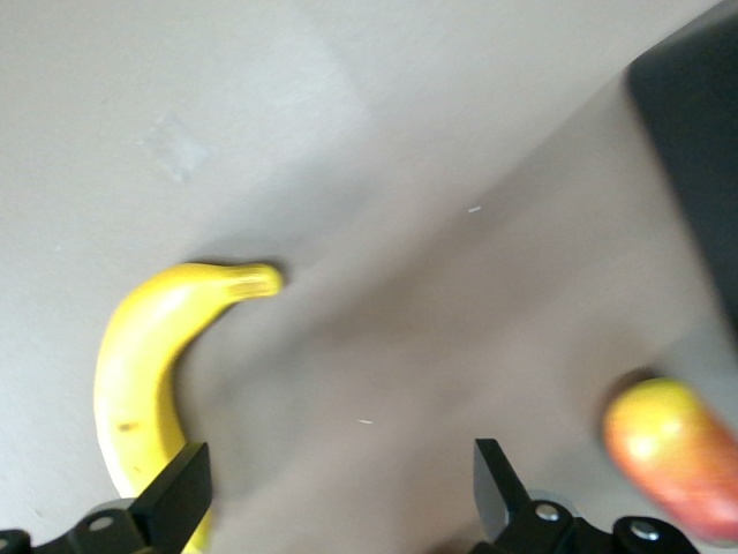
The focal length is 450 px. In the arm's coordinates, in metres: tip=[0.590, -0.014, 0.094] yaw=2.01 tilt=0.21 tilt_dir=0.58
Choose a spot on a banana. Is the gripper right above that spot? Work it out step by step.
Banana: pixel (180, 300)
Where the gripper would land: (349, 338)
Gap right in the picture ≈ -0.083 m
Gap up in the picture ≈ 0.036 m
Picture right, in the arm's axes = (cos(yaw), sin(yaw)) = (cos(2.01), sin(2.01)) = (-0.425, 0.905)
Picture up, in the arm's axes = (-sin(yaw), cos(yaw)) = (-0.905, -0.425)
Move = gap right × picture right + gap up × picture up = -0.083 × (-0.425, 0.905) + 0.036 × (-0.905, -0.425) = (0.003, -0.090) m
New position = tip + move = (0.590, -0.014) + (0.003, -0.090) = (0.593, -0.104) m
Length of the move = √(0.003² + (-0.090)²) = 0.090 m
Lined up (within 0.02 m)? 0.090 ≥ 0.02, so no
